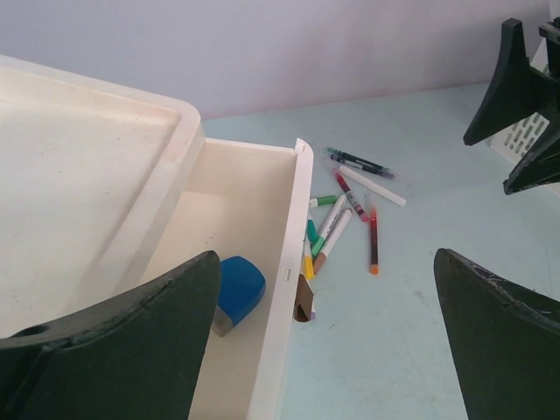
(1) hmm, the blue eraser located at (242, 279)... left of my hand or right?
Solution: Left.
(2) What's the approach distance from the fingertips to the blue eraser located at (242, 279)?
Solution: 0.060m.
